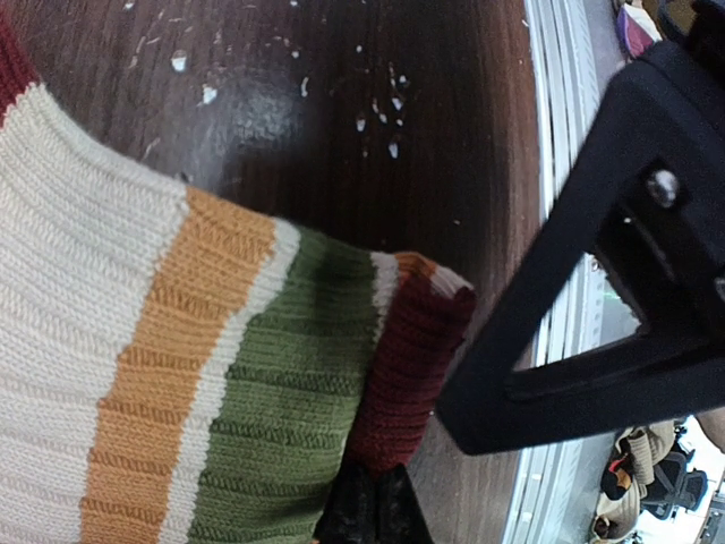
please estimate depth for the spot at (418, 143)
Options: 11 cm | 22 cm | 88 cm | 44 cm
11 cm
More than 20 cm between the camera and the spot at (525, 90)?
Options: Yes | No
No
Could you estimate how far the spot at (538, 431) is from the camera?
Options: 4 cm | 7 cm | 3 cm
7 cm
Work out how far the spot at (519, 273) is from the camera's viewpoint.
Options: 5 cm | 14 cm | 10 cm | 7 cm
7 cm
